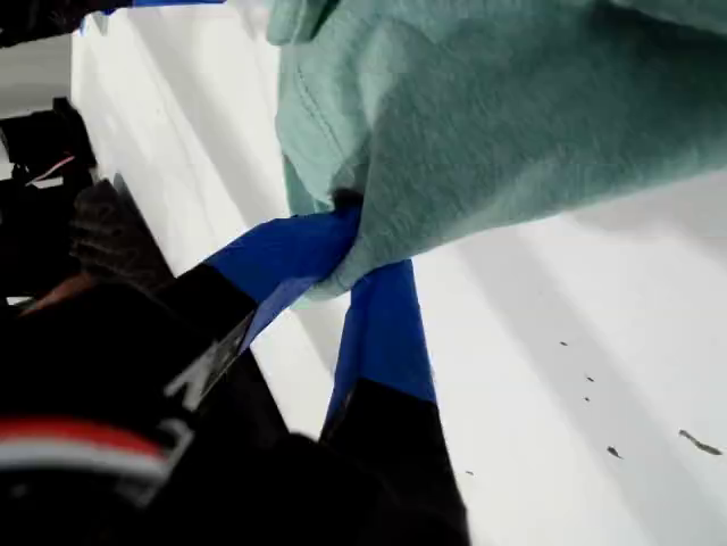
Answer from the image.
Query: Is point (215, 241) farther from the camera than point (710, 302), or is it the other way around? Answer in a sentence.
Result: That's point (215, 241).
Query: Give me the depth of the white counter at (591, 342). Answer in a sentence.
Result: Its depth is about 22.1cm.
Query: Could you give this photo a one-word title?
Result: Grasp
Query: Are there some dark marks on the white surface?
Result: Yes, a few.
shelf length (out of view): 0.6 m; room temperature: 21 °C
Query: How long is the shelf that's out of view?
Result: The shelf is 0.6 m long.
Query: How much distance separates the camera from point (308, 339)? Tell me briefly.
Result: Estimated at 43.4cm.
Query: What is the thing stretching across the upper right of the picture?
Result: It is a piece of soft, greenish fabric.
